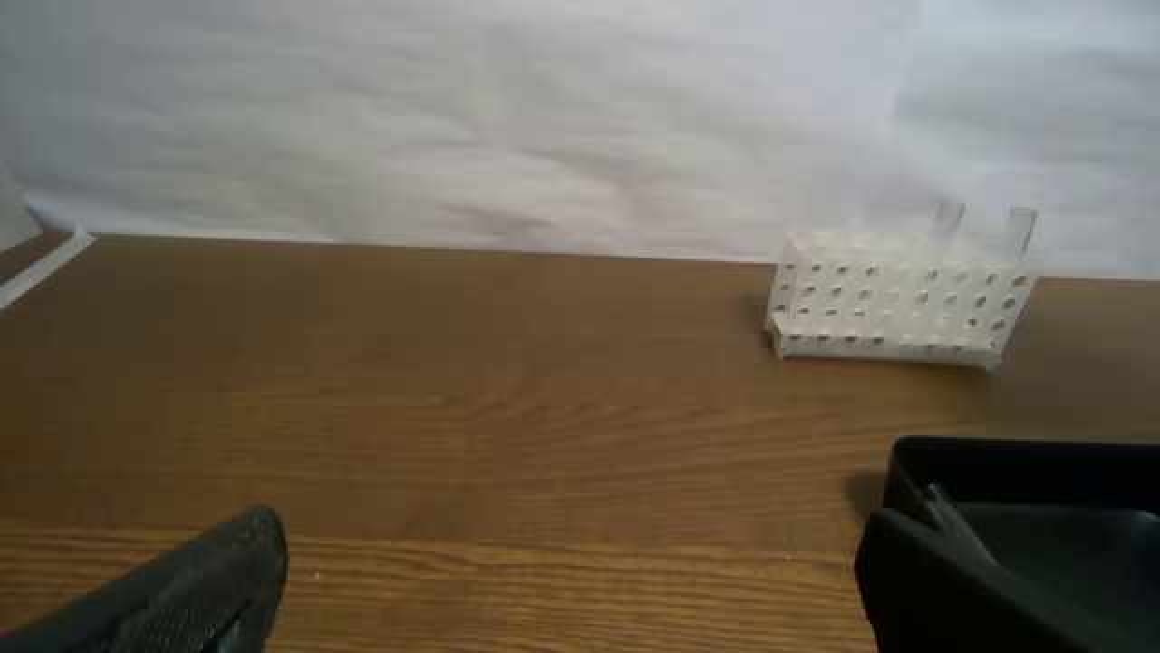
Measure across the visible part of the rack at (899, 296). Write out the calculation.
True span ≈ 18.6 cm
Opposite edges: (775, 276), (1030, 289)
Span in pixels = √((1030 - 775)² + (289 - 276)²) = 255 px
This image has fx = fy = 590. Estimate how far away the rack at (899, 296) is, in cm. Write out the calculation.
Distance = focal length × true span / span in pixels = 590 × 18.6 / 255 = 43.0 cm
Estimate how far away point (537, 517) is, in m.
0.322
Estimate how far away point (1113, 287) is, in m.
0.618
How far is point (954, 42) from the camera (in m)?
0.523
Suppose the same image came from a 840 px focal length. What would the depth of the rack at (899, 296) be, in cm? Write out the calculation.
Distance = focal length × true span / span in pixels = 840 × 18.6 / 255 = 61.3 cm
